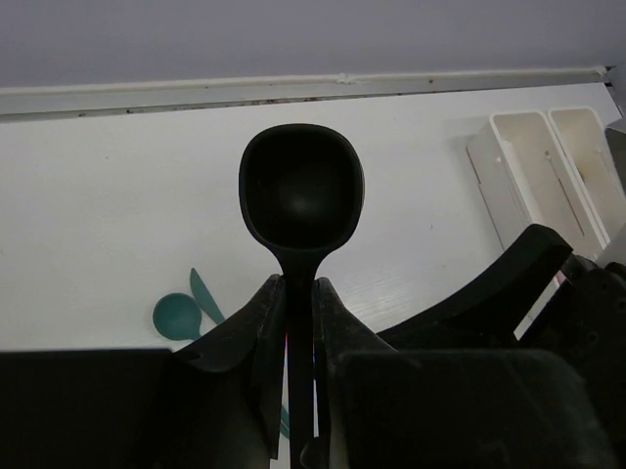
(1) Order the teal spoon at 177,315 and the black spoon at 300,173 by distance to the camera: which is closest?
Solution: It looks like the black spoon is nearer.
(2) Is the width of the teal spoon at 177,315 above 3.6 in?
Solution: No.
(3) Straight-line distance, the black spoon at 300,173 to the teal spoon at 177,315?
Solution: It's about 10 in.
